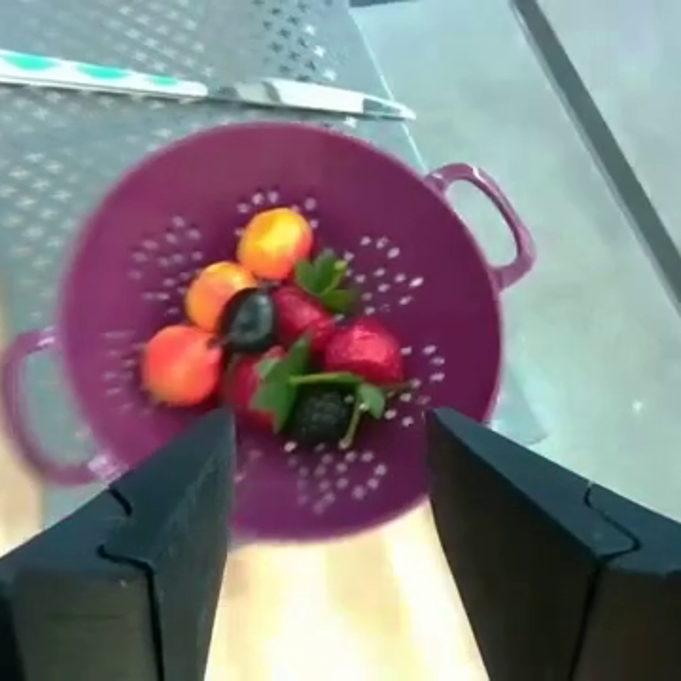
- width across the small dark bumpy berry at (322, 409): 23mm
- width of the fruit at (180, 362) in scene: 29mm
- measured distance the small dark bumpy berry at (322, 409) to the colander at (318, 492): 35mm
